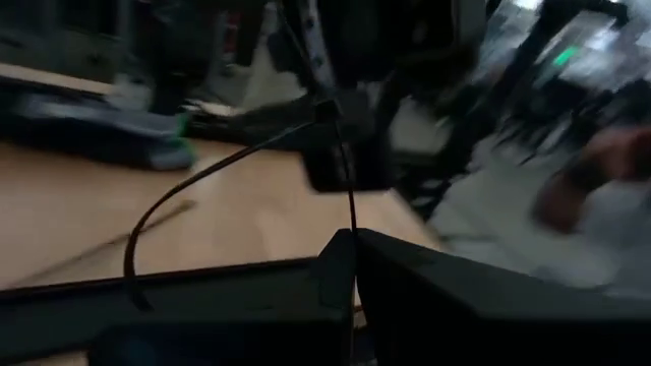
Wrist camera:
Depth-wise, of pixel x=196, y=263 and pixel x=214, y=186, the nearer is pixel x=196, y=263.
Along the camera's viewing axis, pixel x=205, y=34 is 445 mm out.
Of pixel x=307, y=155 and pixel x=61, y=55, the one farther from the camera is pixel x=61, y=55.
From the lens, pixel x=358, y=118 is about 188 mm away.
